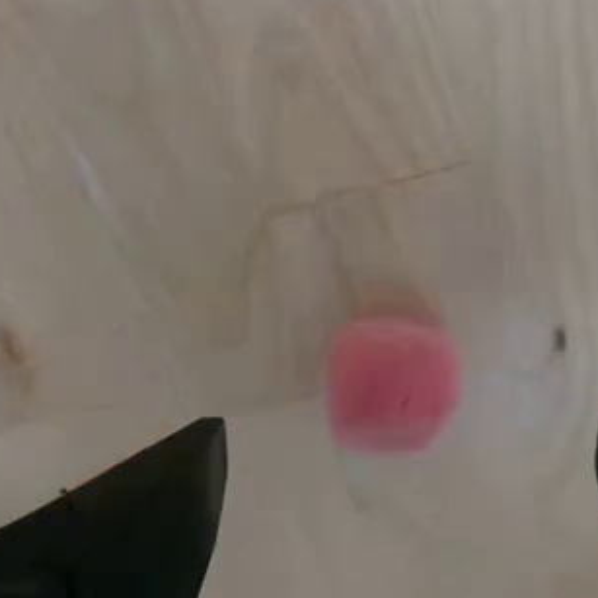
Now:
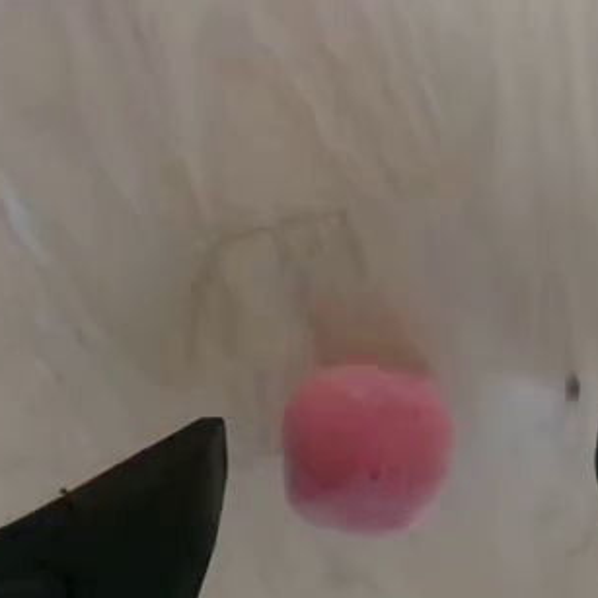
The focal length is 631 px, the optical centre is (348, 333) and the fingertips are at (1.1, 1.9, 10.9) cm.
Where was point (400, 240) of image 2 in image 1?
[419, 212]
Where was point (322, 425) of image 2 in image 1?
[355, 369]
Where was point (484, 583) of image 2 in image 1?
[483, 505]
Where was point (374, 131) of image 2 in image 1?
[400, 122]
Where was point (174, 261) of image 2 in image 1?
[231, 232]
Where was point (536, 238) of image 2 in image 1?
[531, 211]
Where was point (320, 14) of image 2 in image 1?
[356, 25]
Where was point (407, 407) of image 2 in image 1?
[422, 353]
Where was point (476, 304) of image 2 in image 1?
[480, 266]
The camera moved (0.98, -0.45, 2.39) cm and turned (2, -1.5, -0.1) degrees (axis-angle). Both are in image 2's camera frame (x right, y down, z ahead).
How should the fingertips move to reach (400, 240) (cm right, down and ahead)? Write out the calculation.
Same point in image 1: (419, 212)
Lens distortion: small
Corrected for the turn = (419, 212) rotated by (-2, 1.5, 0.1) degrees = (435, 234)
Disparity in x = 435 - 400 = 35 px
Pixels from centre = 435 - 348 = 87 px
Depth = (focal length * move right - pixels from centre * move ahead) / disparity = (631 * 0.98 - 87 * 2.39) / 35 = (618.38 - 207.93) / 35 = 410.45 / 35 = 11.7 cm
Right of the camera = (x - centre x) * depth / focal length = (400 - 348) * 11.7 / 631 = 1.0 cm
Down from the camera = (y - centre y) * depth / focal length = (240 - 333) * 11.7 / 631 = -1.7 cm
From the fingertips = (right, down, depth) - fingertips = (1.0, -1.7, 11.7) - (1.1, 1.9, 10.9) = (-0.1, -3.6, 0.8) cm
Would closing now pinch that exact spot? no
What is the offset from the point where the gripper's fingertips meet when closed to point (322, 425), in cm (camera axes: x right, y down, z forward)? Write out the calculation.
Same point in image 1: (355, 369)
Lens distortion: small
Corrected for the turn = (355, 369) rotated by (-2, 1.5, 0.1) degrees = (371, 391)
Disparity in x = 371 - 322 = 49 px
Pixels from centre = 371 - 348 = 23 px
Depth = (focal length * move right - pixels from centre * move ahead) / disparity = (631 * 0.98 - 23 * 2.39) / 49 = (618.38 - 54.97) / 49 = 563.41 / 49 = 11.5 cm
Right of the camera = (x - centre x) * depth / focal length = (322 - 348) * 11.5 / 631 = -0.5 cm
Down from the camera = (y - centre y) * depth / focal length = (425 - 333) * 11.5 / 631 = 1.7 cm
From the fingertips = (right, down, depth) - fingertips = (-0.5, 1.7, 11.5) - (1.1, 1.9, 10.9) = (-1.6, -0.2, 0.6) cm
Would closing now pinch that exact spot? maybe
